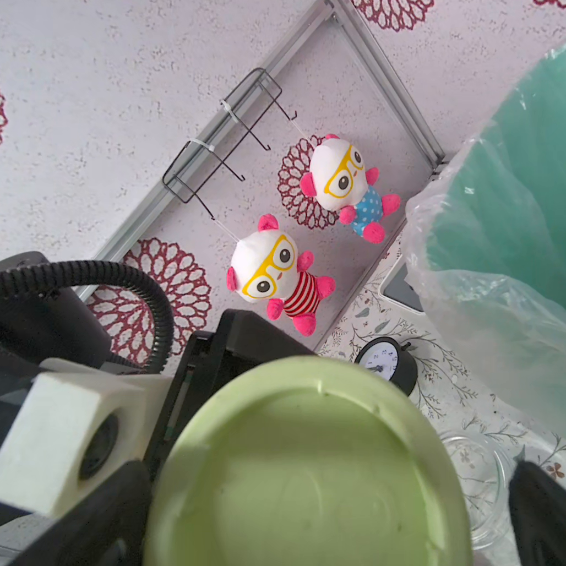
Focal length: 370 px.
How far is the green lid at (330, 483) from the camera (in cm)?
8.5
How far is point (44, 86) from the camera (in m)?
0.516
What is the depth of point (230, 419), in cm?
8.8
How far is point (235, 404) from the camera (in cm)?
8.7
